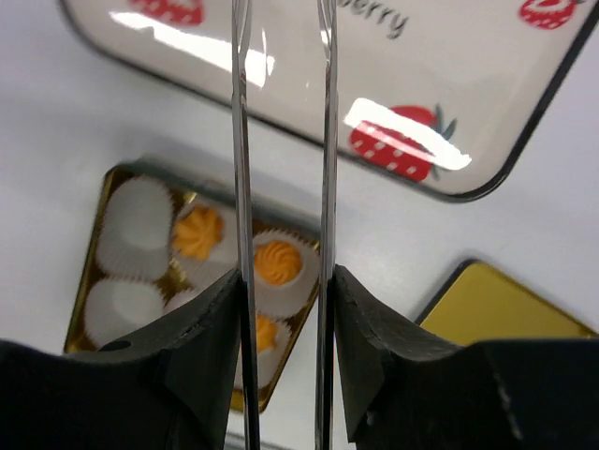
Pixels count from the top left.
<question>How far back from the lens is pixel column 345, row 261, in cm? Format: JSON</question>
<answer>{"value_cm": 33.0}</answer>
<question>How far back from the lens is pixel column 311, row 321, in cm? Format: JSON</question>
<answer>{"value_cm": 34.8}</answer>
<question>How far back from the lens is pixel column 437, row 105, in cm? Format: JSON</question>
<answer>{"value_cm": 28.9}</answer>
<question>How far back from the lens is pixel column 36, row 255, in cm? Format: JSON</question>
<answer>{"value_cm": 31.6}</answer>
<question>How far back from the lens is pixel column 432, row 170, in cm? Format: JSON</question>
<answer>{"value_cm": 30.2}</answer>
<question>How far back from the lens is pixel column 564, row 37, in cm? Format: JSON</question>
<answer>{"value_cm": 27.5}</answer>
